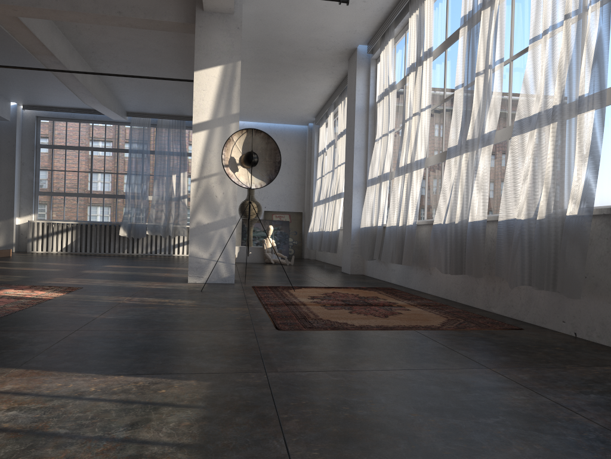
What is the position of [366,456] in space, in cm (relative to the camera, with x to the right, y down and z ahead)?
(11, 62, 152)

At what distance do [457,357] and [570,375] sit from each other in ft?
1.85

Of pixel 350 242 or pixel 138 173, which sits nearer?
pixel 350 242

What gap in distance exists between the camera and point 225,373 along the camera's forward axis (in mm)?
2384

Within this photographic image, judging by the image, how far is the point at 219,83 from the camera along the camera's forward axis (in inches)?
267

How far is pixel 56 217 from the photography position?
578 inches

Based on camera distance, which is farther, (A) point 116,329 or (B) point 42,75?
(B) point 42,75

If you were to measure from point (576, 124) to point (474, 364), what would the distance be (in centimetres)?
198

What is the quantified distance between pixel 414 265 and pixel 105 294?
3660 mm

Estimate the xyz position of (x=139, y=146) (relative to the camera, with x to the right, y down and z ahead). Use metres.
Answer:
(-5.31, -2.66, 14.91)

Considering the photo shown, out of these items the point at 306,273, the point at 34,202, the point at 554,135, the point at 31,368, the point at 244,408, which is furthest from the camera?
the point at 34,202

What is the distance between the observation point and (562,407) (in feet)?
6.66

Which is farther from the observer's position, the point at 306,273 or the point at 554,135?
the point at 306,273

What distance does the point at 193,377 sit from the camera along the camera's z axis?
230 centimetres

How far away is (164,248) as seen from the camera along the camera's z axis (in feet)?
49.0

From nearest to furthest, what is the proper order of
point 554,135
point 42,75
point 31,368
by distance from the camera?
point 31,368
point 554,135
point 42,75

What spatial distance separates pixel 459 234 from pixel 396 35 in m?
4.42

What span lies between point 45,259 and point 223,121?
6490 mm

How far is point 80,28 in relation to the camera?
8.75 metres

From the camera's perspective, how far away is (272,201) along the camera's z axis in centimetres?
1582

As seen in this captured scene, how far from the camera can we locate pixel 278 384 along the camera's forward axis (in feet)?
7.30

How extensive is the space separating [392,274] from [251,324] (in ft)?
13.8

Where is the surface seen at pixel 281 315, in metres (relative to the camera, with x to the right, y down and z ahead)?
(-0.36, 0.58, 4.13)
